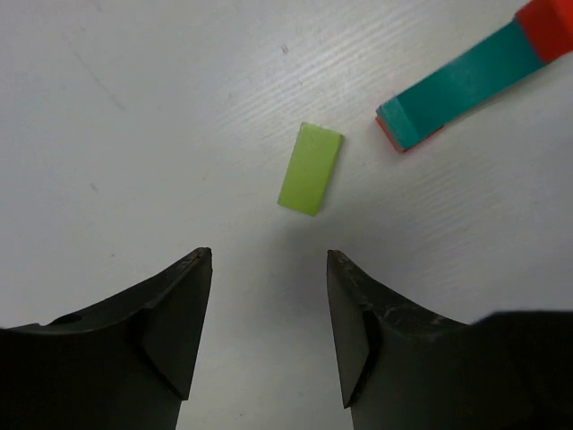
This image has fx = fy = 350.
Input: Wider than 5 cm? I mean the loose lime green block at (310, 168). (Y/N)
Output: N
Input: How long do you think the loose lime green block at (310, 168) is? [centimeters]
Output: Approx. 4.9 cm
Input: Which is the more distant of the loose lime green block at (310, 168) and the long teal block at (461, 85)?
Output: The loose lime green block
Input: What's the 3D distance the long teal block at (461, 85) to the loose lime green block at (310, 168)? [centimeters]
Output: Approx. 8.5 cm
